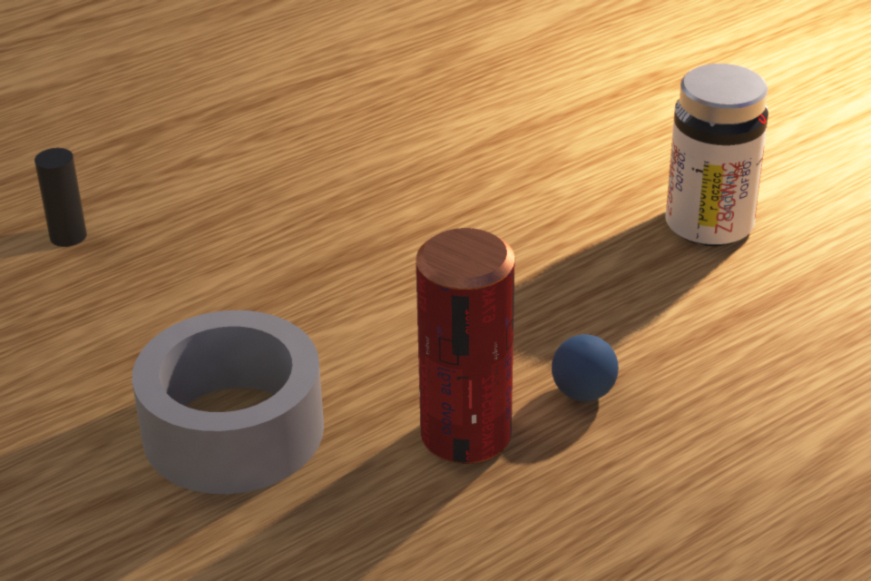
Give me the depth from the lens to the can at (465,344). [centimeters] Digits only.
88.1
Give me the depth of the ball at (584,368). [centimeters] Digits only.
95.5
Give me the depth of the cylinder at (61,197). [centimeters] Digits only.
109.0
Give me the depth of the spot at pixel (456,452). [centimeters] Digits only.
93.0
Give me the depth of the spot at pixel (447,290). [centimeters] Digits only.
86.1
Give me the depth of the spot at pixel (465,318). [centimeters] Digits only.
87.0
